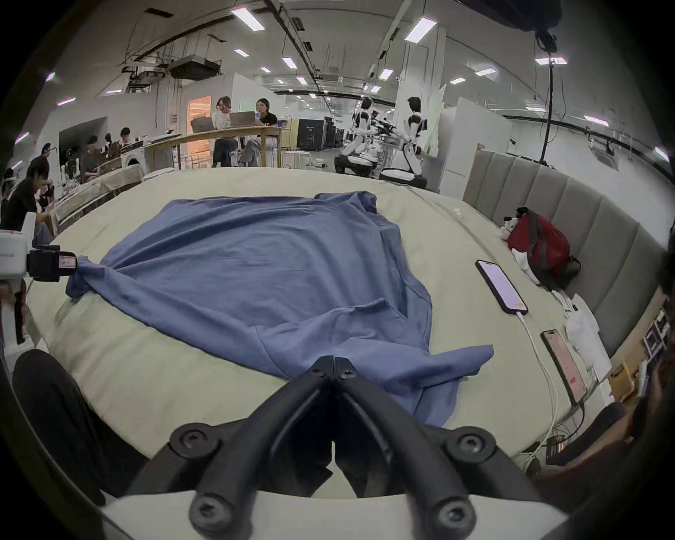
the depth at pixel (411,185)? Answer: 100.7 in
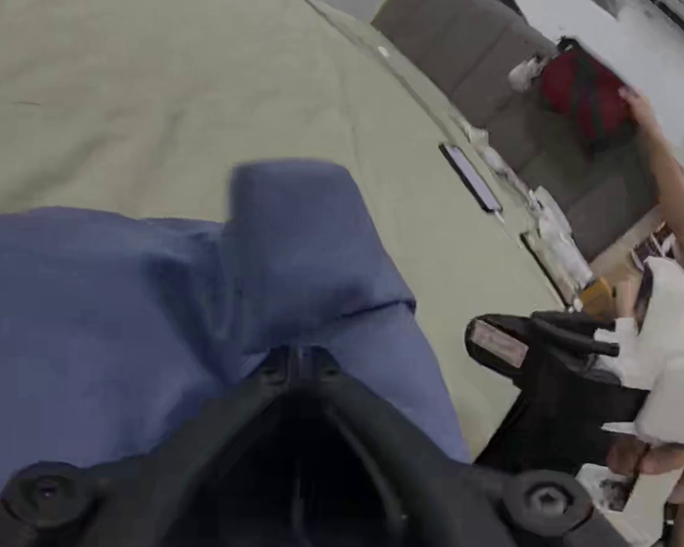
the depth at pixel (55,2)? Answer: 8.6 in
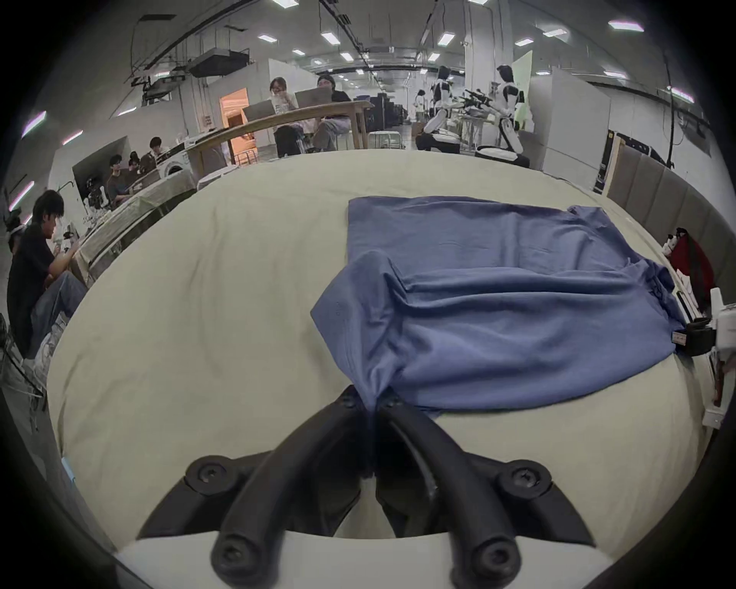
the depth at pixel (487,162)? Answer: 25.7 in
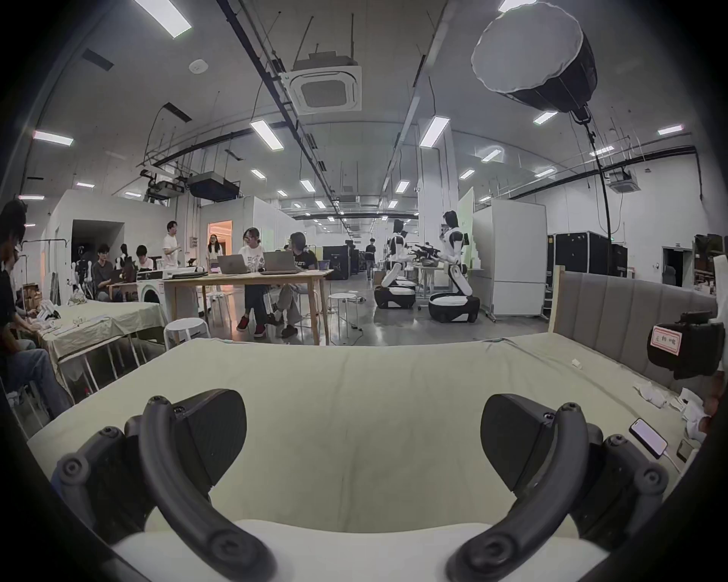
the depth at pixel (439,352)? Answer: 32.5 in
